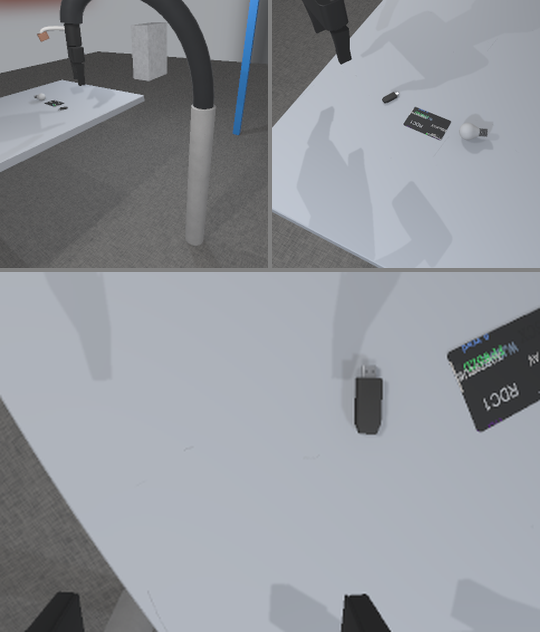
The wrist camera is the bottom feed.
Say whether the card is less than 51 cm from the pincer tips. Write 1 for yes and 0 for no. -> 1
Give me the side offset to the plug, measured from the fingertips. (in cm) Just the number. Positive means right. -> +8.3
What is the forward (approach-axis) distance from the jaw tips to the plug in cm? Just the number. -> 11.8
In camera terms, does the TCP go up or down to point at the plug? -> up
